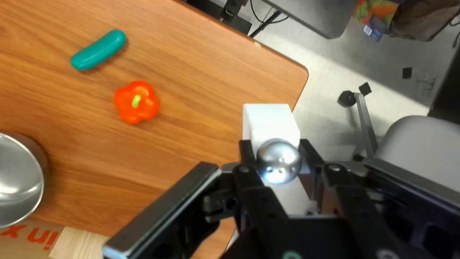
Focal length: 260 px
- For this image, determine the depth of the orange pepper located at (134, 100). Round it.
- The orange pepper located at (134, 100) sits about 0.31 meters away.
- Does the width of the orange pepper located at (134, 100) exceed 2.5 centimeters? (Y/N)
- Y.
